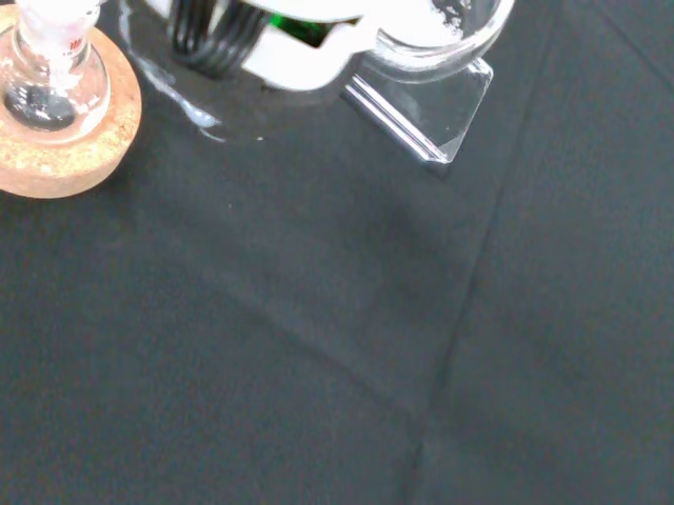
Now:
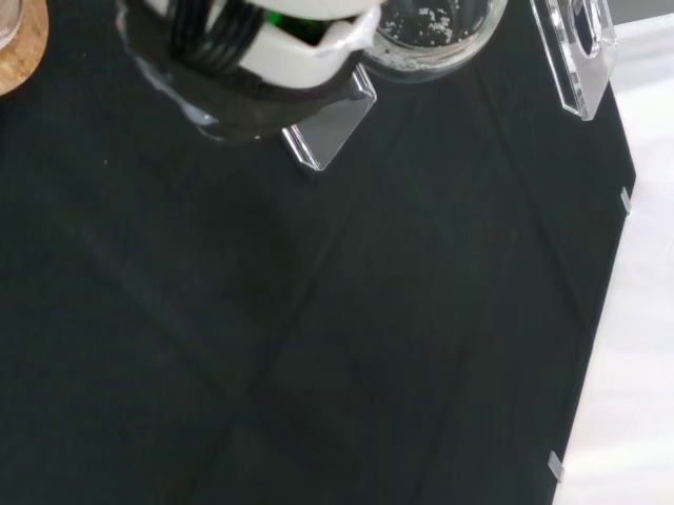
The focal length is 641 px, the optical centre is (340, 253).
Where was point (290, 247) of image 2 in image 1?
[438, 248]
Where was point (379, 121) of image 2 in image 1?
[502, 97]
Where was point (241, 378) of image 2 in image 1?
[422, 393]
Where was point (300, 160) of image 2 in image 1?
[426, 158]
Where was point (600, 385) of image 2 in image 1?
out of view
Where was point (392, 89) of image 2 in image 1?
[508, 62]
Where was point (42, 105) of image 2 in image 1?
[159, 168]
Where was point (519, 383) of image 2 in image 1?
out of view
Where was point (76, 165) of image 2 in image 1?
[202, 215]
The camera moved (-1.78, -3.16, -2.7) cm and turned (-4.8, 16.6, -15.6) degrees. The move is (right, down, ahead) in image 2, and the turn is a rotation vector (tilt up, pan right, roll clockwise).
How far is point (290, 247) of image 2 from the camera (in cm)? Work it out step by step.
Match in image 1: (438, 248)
Lens distortion: small
Without the rotation = (438, 248) rotated by (4.8, -16.6, 15.6) degrees = (258, 196)
Shift in y = 196 - 247 = -51 px
Pixels from centre = 196 - 253 = -57 px
Depth = (focal length * move down - pixels from centre * move ahead) / shift = (641 * (-3.16) - (-57) * (-2.7)) / (-51) = (-2025.56 - 153.9) / (-51) = -2179.46 / (-51) = 42.7 cm
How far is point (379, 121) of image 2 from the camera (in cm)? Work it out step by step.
Match in image 1: (502, 97)
Lens distortion: small
Without the rotation = (502, 97) rotated by (4.8, -16.6, 15.6) degrees = (359, 70)
Shift in y = 70 - 121 = -51 px
Pixels from centre = 70 - 253 = -183 px
Depth = (focal length * move down - pixels from centre * move ahead) / shift = (641 * (-3.16) - (-183) * (-2.7)) / (-51) = (-2025.56 - 494.1) / (-51) = -2519.66 / (-51) = 49.4 cm
